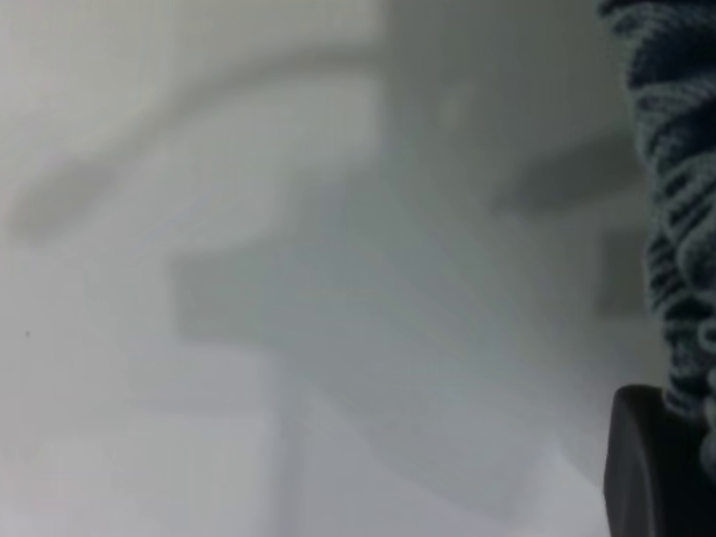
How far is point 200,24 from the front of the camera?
14.2 cm

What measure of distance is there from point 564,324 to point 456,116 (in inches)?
1.76

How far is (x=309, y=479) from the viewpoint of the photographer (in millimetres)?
161

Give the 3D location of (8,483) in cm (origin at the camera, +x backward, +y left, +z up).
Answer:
(-16.0, 6.7, -4.1)

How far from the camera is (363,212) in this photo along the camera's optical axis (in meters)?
0.149

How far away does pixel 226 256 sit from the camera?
0.151 metres

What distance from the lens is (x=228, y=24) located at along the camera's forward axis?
0.142m

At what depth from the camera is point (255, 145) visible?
0.147 m

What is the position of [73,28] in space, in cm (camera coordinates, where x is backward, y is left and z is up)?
(-14.3, 4.9, 4.1)

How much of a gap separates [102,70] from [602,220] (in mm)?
93

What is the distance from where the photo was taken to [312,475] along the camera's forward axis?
16.0 centimetres

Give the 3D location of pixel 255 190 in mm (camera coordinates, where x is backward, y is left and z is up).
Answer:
(-149, 19, 14)

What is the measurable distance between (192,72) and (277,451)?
0.073m

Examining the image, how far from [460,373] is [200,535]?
0.061 meters

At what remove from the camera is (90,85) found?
0.145 metres

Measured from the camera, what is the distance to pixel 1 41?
0.143 meters

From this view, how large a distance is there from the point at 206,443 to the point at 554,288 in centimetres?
7.3
